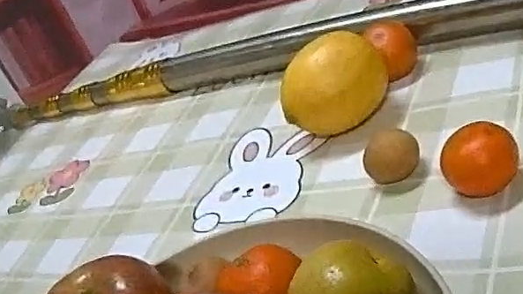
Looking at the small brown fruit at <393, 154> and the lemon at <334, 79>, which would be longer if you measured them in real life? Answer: lemon
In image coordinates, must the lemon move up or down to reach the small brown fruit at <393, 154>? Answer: down
